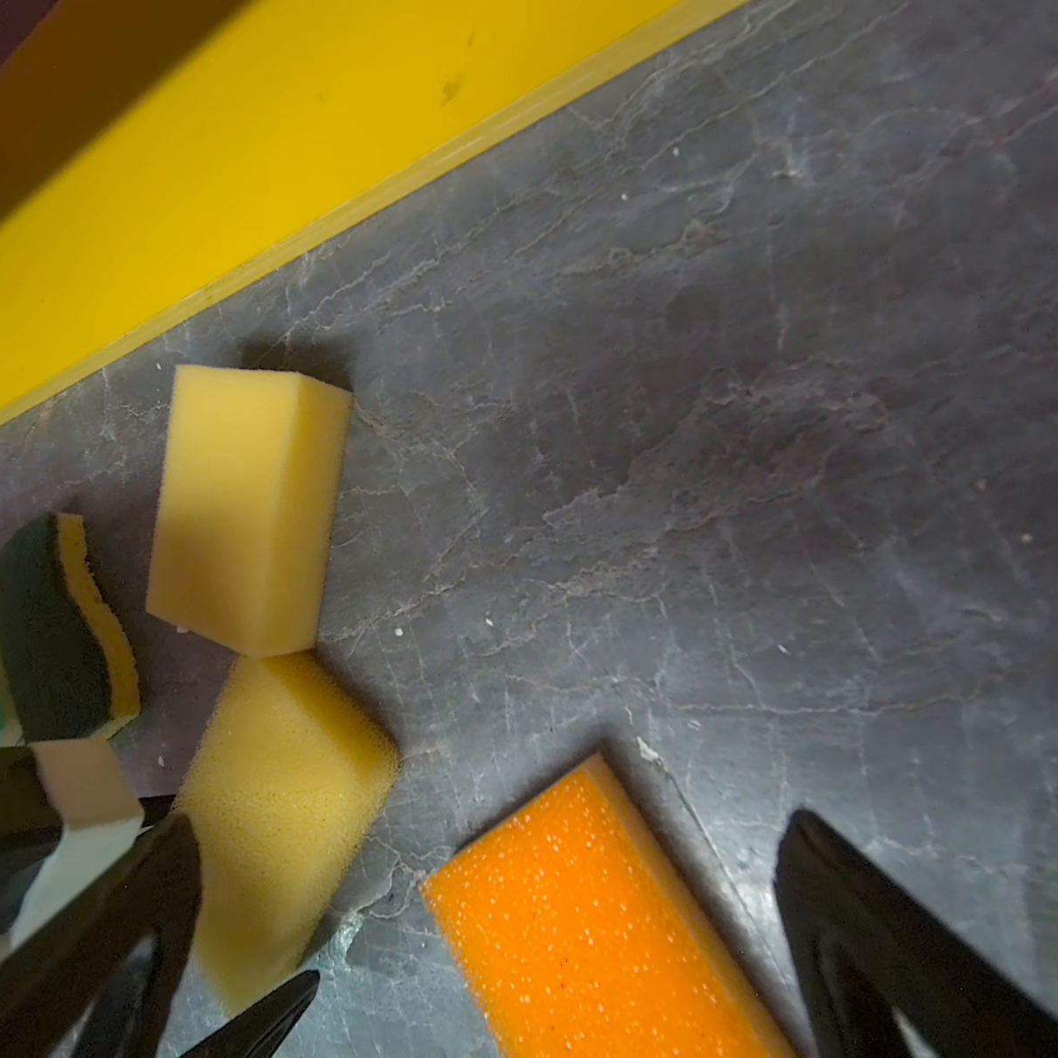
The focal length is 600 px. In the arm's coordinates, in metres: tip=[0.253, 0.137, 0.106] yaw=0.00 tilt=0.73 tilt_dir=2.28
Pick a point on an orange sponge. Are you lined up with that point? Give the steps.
Orange sponge: at (587, 945)
Where the gripper would land if lowered vertically: (644, 721)
Error right in the picture ≈ -0.011 m
Error up in the picture ≈ -0.054 m
Picture right, in the arm's axes = (cos(yaw), sin(yaw)) = (cos(0.00), sin(0.00)) = (1.000, 0.000)
Picture up, in the arm's axes = (-sin(yaw), cos(yaw)) = (0.000, 1.000)
Move = error right × picture right + error up × picture up = -0.011 × (1.000, 0.000) + (-0.054) × (0.000, 1.000) = (-0.011, -0.054) m
Target = tip + move = (0.253, 0.137) + (-0.011, -0.054) = (0.242, 0.083) m
Length of the move = √((-0.011)² + (-0.054)²) = 0.055 m
Lined up (within 0.02 m)? 0.055 ≥ 0.02, so no
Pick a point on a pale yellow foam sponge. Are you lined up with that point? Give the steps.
Pale yellow foam sponge: at (257, 428)
Where the gripper would land if lowered vertically: (644, 721)
Error right in the picture ≈ -0.132 m
Error up in the picture ≈ 0.090 m
Picture right, in the arm's axes = (cos(yaw), sin(yaw)) = (cos(0.00), sin(0.00)) = (1.000, 0.000)
Picture up, in the arm's axes = (-sin(yaw), cos(yaw)) = (0.000, 1.000)
Move = error right × picture right + error up × picture up = -0.132 × (1.000, 0.000) + 0.090 × (0.000, 1.000) = (-0.132, 0.090) m
Target = tip + move = (0.253, 0.137) + (-0.132, 0.090) = (0.121, 0.227) m
Length of the move = √((-0.132)² + 0.090²) = 0.160 m
Lined up (within 0.02 m)? 0.160 ≥ 0.02, so no
